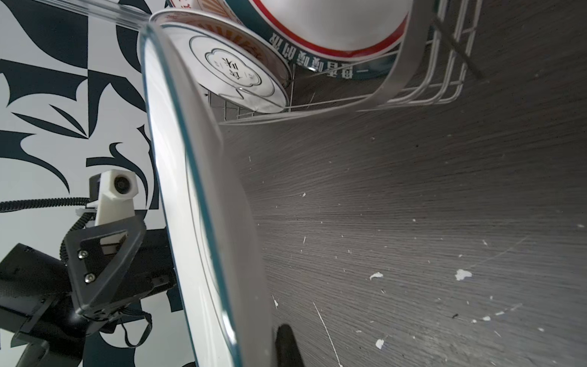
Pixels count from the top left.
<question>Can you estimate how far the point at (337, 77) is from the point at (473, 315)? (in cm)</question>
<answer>About 24.6 cm</answer>
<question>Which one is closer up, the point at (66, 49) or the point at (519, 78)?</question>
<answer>The point at (519, 78)</answer>
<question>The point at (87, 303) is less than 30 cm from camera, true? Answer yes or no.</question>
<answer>Yes</answer>
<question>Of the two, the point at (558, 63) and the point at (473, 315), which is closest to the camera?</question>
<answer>The point at (558, 63)</answer>
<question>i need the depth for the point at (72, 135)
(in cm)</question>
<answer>About 56.0 cm</answer>
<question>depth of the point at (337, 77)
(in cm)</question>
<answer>About 30.4 cm</answer>
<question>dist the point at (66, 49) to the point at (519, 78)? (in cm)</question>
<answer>About 82.9 cm</answer>
